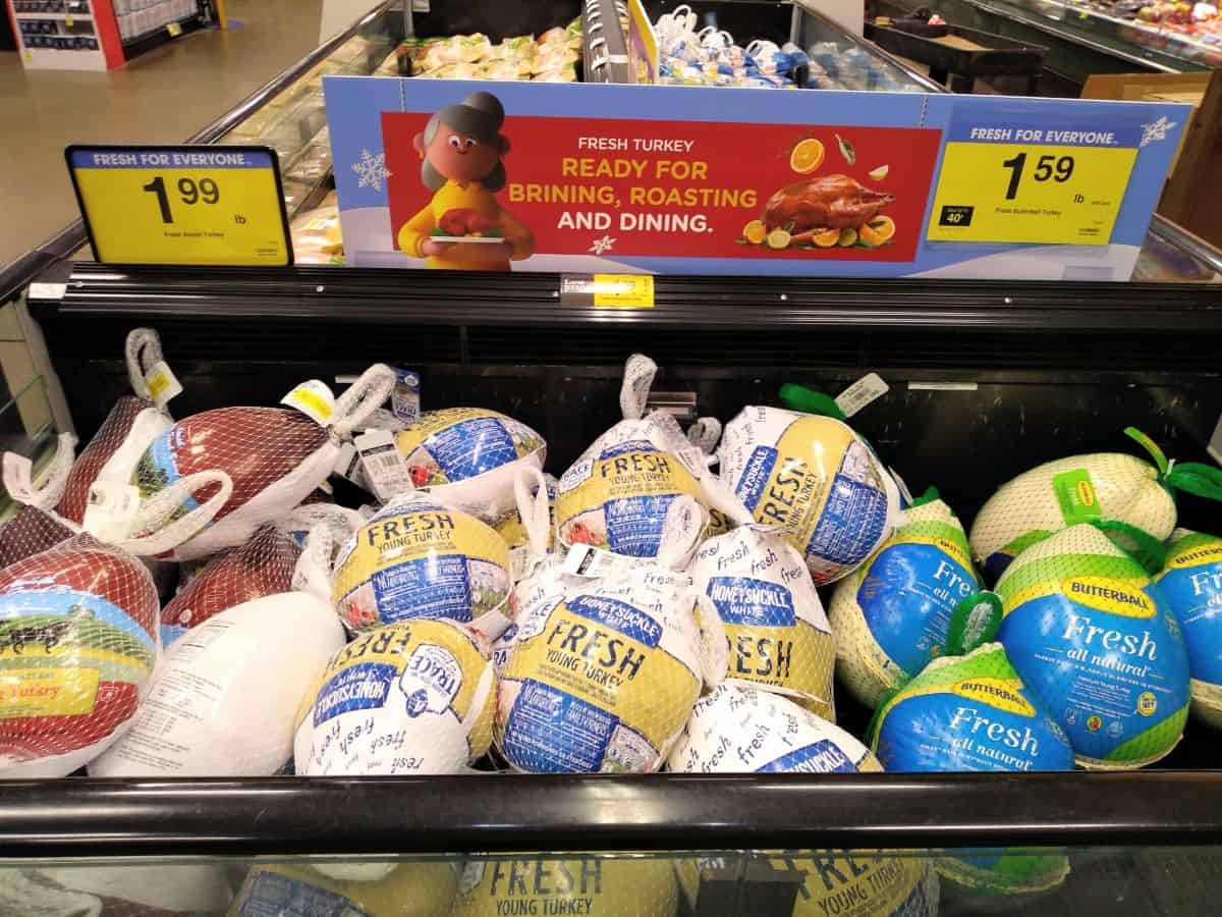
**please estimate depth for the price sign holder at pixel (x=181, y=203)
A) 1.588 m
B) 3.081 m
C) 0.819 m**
A

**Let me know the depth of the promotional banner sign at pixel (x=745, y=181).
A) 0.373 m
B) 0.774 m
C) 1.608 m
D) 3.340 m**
C

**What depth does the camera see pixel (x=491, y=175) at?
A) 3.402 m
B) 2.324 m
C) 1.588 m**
C

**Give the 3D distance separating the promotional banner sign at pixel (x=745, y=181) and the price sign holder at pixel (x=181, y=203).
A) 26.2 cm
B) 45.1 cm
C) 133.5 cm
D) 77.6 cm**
D

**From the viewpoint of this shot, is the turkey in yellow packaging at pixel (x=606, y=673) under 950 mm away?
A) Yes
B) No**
B

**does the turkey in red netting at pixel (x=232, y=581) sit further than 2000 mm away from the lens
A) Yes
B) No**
B

